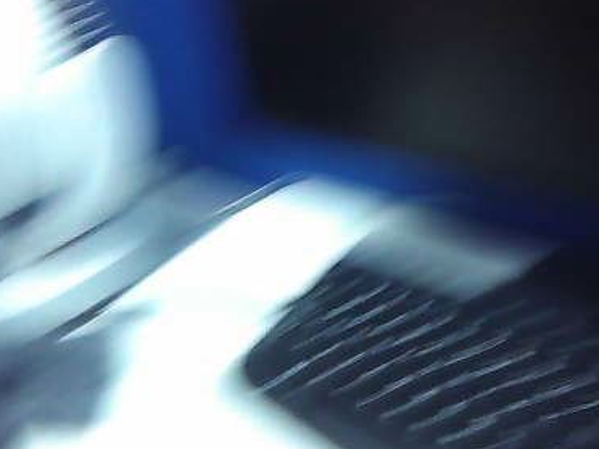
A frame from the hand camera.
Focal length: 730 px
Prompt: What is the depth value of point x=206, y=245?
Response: Around 65.2 cm.

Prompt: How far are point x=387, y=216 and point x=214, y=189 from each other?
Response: Around 20.9 cm.

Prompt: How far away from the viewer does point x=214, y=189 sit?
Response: Around 76.8 cm.

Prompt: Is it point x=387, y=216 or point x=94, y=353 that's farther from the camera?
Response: Point x=387, y=216.

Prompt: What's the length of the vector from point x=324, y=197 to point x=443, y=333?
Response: Around 24.6 cm.

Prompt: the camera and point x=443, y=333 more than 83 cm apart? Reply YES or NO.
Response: NO.

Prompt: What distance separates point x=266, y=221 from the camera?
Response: Around 67.2 cm.

